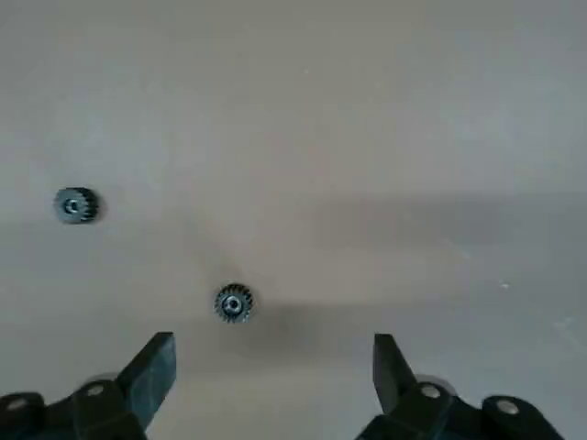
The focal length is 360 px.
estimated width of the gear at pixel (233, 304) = 22 millimeters
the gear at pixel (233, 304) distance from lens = 210 millimeters
